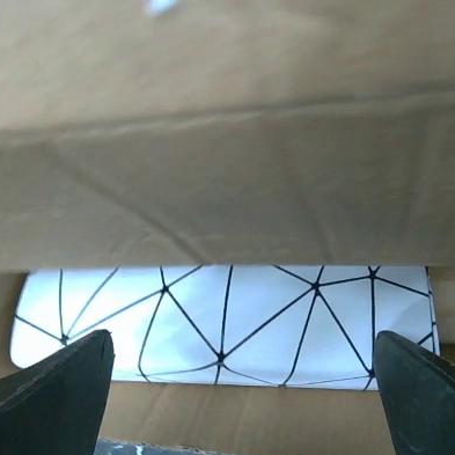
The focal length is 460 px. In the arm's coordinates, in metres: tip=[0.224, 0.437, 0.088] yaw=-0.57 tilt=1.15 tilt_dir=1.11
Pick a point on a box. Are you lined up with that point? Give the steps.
Box: at (36, 118)
Spot straight below the gripper: (252, 347)
Gap right in the image ≈ -0.014 m
Gap up in the image ≈ 0.025 m
Image right, in the arm's axes = (cos(yaw), sin(yaw)) = (cos(-0.57), sin(-0.57)) = (0.842, -0.540)
Image up, in the arm's axes = (-sin(yaw), cos(yaw)) = (0.540, 0.842)
Move = gap right × image right + gap up × image up = -0.014 × (0.842, -0.540) + 0.025 × (0.540, 0.842) = (0.002, 0.029) m
Target = tip + move = (0.224, 0.437) + (0.002, 0.029) = (0.226, 0.466) m
Length of the move = √(0.002² + 0.029²) = 0.029 m
Lined up (within 0.02 m)? 0.029 ≥ 0.02, so no
